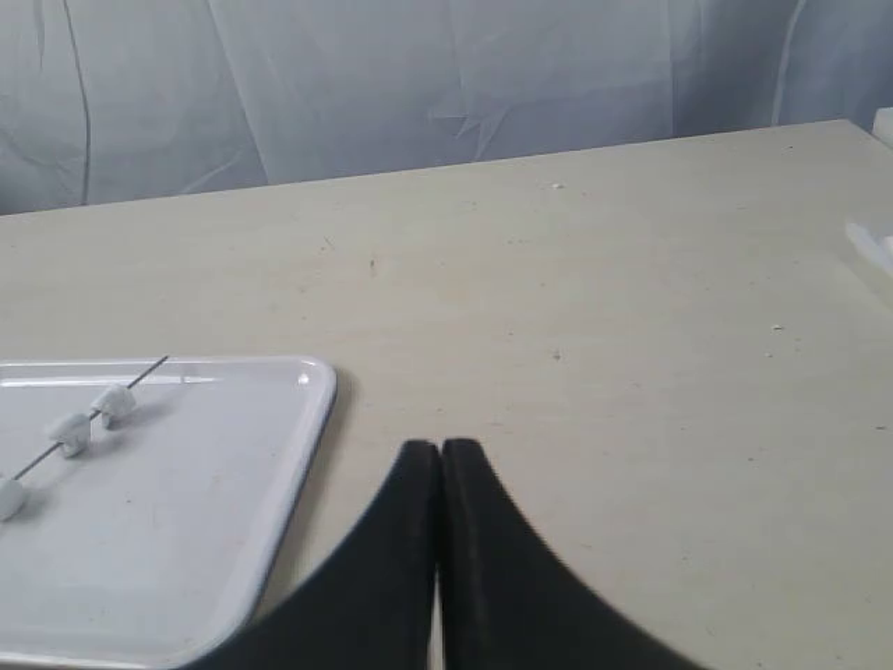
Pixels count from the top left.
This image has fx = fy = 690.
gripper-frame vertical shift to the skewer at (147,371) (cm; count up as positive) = -12.1
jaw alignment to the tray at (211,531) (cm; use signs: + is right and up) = -11.1, -14.8
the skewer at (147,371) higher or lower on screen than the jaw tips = higher
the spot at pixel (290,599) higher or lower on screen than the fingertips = lower
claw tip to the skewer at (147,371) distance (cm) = 37.2
